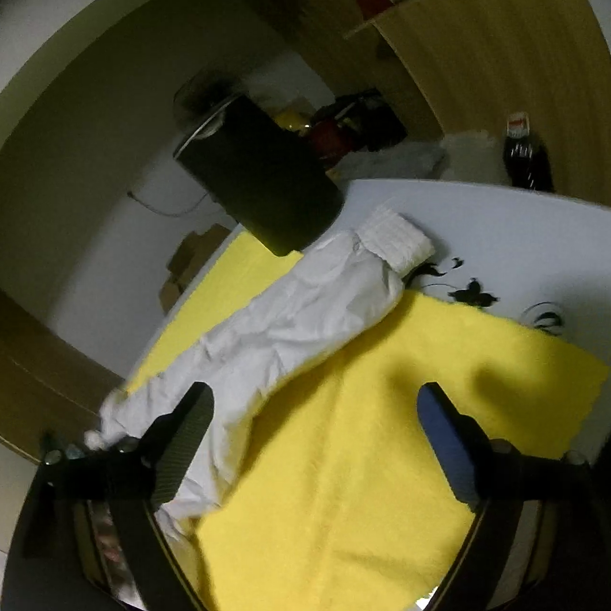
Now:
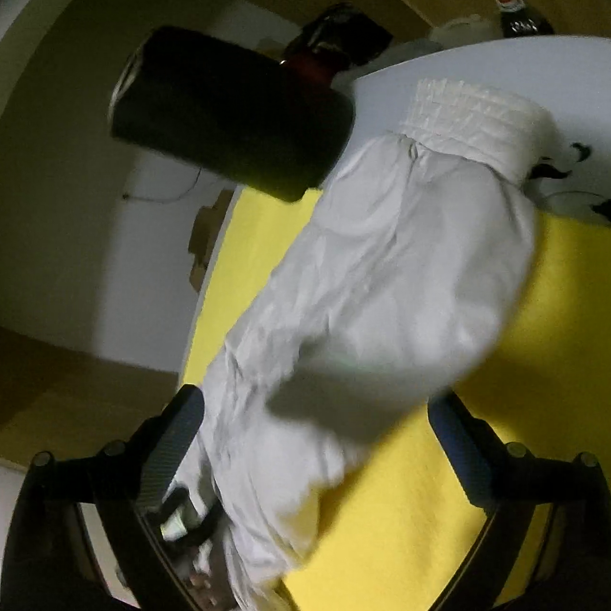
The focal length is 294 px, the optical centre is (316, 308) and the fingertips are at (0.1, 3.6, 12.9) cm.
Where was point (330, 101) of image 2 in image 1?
[332, 191]
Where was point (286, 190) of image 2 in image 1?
[278, 245]
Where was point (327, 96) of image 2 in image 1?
[331, 187]
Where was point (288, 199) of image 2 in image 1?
[277, 253]
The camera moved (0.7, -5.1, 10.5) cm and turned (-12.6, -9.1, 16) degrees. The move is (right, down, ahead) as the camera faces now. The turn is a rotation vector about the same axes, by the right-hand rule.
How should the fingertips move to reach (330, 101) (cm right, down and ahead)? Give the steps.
In image 1: (332, 191)
Lens distortion: too large to triangulate
Depth ≈ 22.9 cm
Right of the camera ≈ 1.4 cm
Down from the camera ≈ -19.7 cm
Offset = (right, down, depth) − fingertips = (1.4, -19.7, 22.9) − (0.1, 3.6, 12.9) = (1.3, -23.3, 10.0) cm
Is that point where the fingertips would close? no
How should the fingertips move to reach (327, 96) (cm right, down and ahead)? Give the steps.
In image 1: (331, 187)
Lens distortion: too large to triangulate
Depth ≈ 22.6 cm
Right of the camera ≈ 1.1 cm
Down from the camera ≈ -20.2 cm
Offset = (right, down, depth) − fingertips = (1.1, -20.2, 22.6) − (0.1, 3.6, 12.9) = (1.0, -23.8, 9.7) cm
Is that point where the fingertips would close? no
